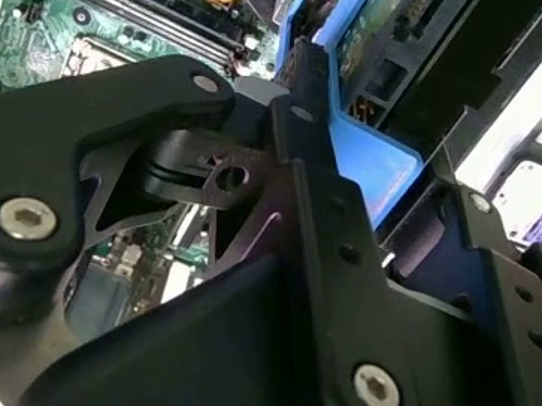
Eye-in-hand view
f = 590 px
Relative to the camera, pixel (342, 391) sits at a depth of 7 cm.
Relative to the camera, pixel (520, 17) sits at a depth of 12 cm.
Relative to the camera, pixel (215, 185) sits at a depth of 11 cm.
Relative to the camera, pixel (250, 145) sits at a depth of 11 cm.
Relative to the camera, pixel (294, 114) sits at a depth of 12 cm.
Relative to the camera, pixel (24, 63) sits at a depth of 41 cm.
